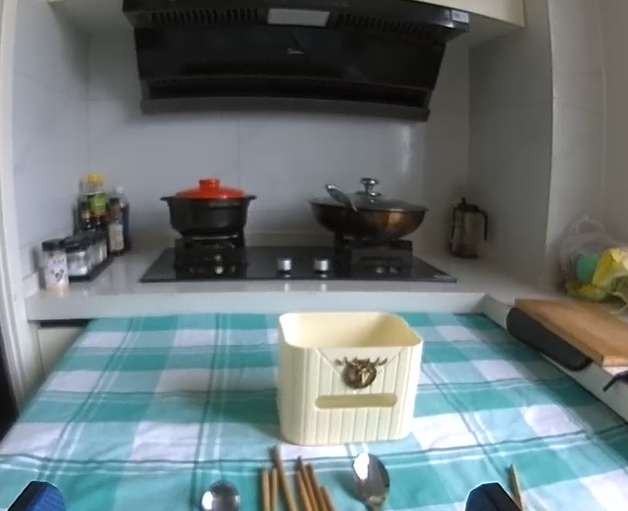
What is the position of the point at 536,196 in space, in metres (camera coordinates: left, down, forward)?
(-0.606, -0.184, 1.199)

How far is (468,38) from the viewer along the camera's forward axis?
55.44 inches

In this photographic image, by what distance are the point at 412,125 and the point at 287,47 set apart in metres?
0.510

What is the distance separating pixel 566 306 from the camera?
2.987 ft

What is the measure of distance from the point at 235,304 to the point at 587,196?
3.191 feet

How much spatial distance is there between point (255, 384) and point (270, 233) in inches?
35.41

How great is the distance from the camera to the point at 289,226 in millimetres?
1545

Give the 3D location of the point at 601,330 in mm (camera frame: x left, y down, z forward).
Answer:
(-544, 111, 772)

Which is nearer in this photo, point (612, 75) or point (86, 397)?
point (86, 397)

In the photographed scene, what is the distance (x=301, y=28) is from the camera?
4.090 feet

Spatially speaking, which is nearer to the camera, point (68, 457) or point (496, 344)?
point (68, 457)

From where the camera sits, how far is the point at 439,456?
0.512 metres

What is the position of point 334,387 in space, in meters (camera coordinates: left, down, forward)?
(-0.024, 0.145, 0.515)

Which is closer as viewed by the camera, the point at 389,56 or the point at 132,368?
the point at 132,368

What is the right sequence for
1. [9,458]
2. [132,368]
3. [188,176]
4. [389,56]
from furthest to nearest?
1. [188,176]
2. [389,56]
3. [132,368]
4. [9,458]

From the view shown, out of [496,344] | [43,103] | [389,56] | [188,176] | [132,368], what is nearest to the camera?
[132,368]

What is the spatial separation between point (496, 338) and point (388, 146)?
83.4 centimetres

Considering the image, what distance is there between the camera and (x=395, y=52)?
1318 mm

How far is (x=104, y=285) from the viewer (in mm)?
995

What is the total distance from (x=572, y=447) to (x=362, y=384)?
0.310 m

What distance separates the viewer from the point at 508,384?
0.707 m

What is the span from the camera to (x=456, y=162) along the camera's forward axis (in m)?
1.601

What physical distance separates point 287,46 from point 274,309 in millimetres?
773
